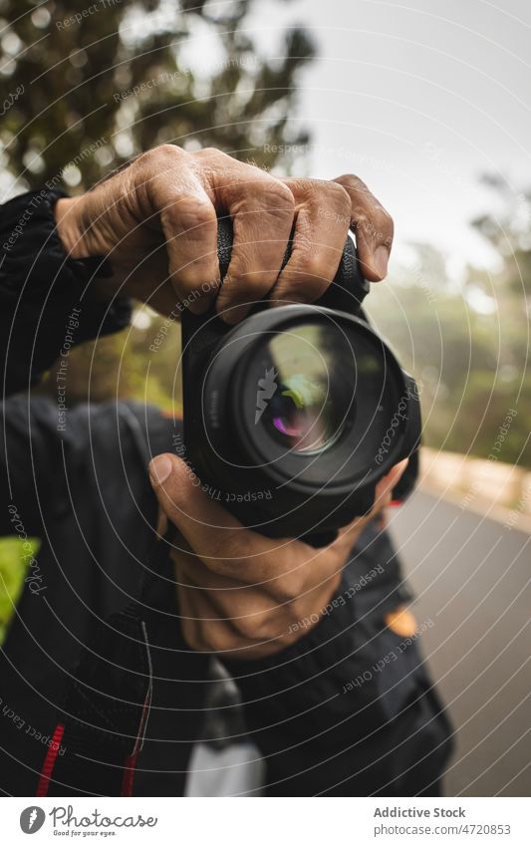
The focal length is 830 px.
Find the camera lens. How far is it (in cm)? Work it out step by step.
Location: (301, 391)
Edge pixels: (297, 326), (305, 452)
Span in pixels = sqrt((305 - 297)^2 + (452 - 326)^2) = 126 px
Actual span ≈ 5.2 cm
Distance from the camera = focal length * actual span / span in pixels = 830 * 5.2 / 126 = 34.3 cm
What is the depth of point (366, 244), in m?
0.361
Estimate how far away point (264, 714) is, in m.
0.414
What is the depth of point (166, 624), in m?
0.395
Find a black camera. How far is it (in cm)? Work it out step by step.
Location: (296, 410)
Edge pixels: (227, 218), (329, 538)
Span in pixels = sqrt((329 - 227)^2 + (538 - 218)^2) = 336 px
Actual span ≈ 13.1 cm
Distance from the camera = focal length * actual span / span in pixels = 830 * 13.1 / 336 = 32.4 cm
